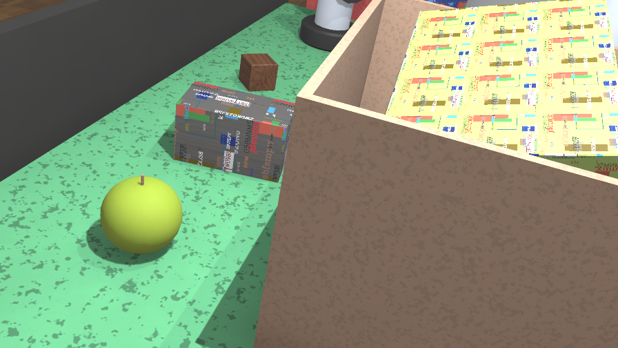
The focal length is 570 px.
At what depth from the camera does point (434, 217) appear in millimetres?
346

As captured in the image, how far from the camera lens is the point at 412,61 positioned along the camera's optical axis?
47.2cm

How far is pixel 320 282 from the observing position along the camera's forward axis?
396mm

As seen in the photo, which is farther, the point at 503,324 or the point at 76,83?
the point at 76,83

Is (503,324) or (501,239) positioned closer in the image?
(501,239)

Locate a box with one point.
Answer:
[232, 130]

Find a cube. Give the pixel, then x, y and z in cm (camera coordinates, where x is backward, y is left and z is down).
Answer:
(258,72), at (-82.9, 7.4, -14.9)

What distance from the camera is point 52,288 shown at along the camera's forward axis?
0.464 metres

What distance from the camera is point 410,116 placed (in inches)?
16.27

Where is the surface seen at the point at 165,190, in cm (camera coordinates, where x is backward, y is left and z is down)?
(-50.0, 12.7, 1.4)

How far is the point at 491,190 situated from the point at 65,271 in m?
0.357

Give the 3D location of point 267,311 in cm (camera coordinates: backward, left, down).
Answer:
(-42.4, 3.1, 10.3)

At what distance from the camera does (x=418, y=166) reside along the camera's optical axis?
1.089 feet

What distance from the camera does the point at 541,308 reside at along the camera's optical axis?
0.357 meters

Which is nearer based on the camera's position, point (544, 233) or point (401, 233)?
point (544, 233)

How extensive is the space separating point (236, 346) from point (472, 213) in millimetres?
220

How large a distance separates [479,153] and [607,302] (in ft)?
0.410

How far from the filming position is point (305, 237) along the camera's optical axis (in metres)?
0.380

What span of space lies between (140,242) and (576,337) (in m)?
0.341
